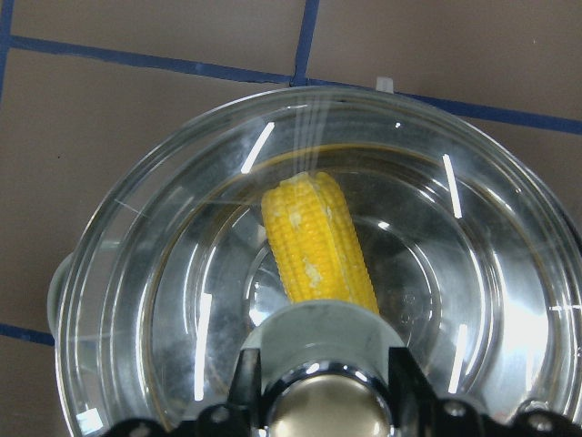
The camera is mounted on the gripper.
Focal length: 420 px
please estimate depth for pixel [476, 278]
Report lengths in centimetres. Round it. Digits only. 26
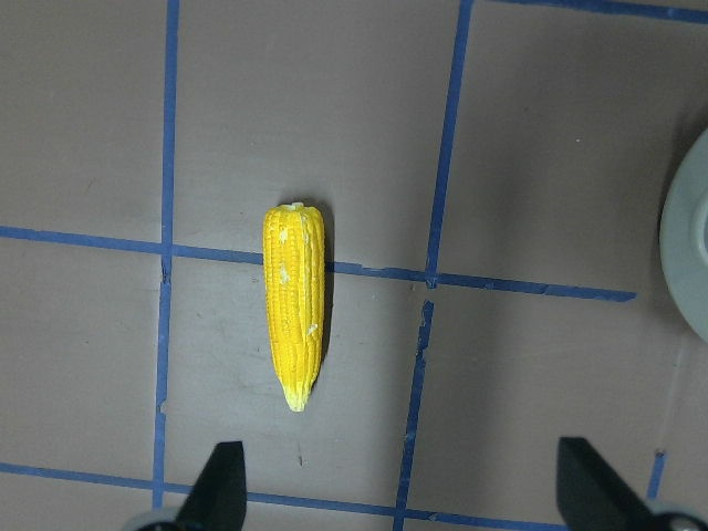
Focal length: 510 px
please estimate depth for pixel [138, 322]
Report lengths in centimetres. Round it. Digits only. 47
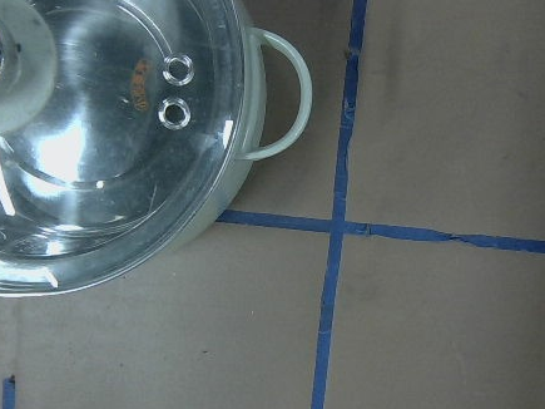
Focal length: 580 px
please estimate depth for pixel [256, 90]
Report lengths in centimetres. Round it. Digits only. 32
